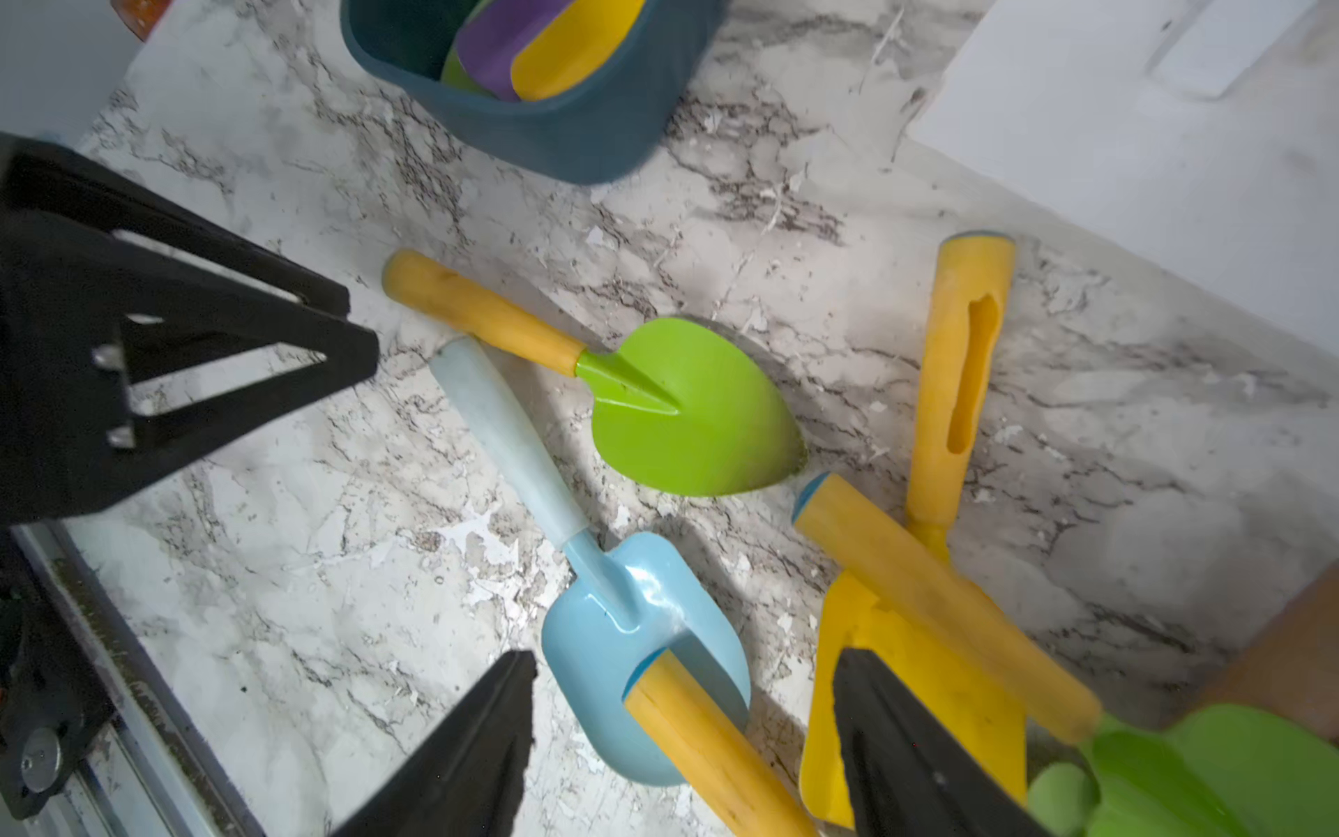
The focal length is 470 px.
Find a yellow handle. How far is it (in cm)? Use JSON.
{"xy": [425, 286], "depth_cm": 21.7}
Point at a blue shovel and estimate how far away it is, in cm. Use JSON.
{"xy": [634, 608], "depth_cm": 20.5}
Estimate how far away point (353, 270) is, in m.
0.278
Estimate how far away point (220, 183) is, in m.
0.319
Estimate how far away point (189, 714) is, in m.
0.253
